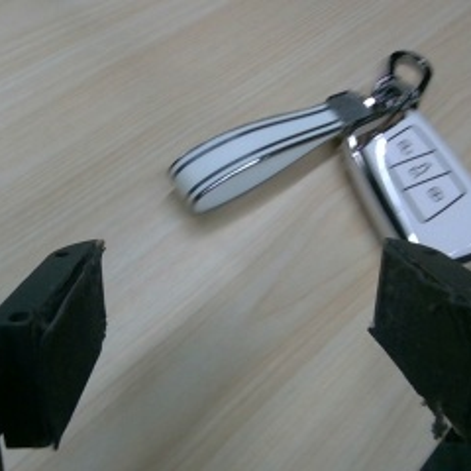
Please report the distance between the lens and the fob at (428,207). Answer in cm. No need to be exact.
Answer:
About 15 cm
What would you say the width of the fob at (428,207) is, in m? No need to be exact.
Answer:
About 0.06 m
